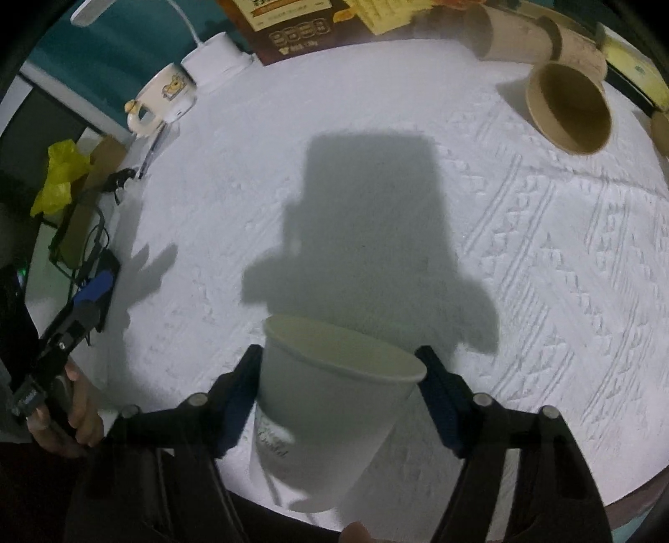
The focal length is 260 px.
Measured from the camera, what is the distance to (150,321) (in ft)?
0.67

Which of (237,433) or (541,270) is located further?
(541,270)

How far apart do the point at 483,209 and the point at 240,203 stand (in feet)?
0.60

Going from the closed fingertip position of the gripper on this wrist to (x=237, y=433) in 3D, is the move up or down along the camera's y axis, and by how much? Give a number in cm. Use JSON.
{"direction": "down", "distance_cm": 1.9}

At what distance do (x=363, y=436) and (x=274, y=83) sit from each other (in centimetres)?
35.4

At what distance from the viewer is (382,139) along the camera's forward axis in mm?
170

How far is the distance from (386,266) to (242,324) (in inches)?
4.06

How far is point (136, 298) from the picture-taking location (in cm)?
22.0

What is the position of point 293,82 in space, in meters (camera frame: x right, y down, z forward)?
(-0.051, -0.231, 0.230)

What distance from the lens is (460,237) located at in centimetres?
13.6

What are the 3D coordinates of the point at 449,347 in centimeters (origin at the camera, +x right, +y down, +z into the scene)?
(6.0, 3.6, 12.4)

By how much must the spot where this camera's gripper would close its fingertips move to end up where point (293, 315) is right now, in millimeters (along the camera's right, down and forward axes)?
(-28, -15, 27)

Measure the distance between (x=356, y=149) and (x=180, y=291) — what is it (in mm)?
187

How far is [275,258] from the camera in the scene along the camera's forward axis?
0.562ft

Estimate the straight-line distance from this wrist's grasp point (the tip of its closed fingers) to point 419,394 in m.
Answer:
0.05

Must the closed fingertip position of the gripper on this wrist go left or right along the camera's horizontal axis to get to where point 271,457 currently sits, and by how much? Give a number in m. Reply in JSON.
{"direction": "left", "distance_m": 0.026}

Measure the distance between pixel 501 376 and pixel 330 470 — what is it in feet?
0.32

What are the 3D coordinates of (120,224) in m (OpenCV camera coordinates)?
(-0.334, -0.087, 0.283)

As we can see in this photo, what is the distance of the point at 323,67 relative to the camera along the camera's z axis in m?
0.22

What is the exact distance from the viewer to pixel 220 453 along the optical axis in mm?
62

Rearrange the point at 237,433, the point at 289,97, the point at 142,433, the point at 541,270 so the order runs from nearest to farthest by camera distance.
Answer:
the point at 142,433, the point at 237,433, the point at 541,270, the point at 289,97

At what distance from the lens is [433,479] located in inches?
4.14

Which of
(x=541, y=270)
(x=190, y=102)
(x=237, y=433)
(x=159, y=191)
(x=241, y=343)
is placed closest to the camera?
(x=237, y=433)

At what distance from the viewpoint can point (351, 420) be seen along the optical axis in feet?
0.23

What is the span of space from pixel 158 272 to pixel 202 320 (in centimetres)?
9.2

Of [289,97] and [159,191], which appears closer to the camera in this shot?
[289,97]

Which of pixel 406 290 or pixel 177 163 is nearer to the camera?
pixel 406 290
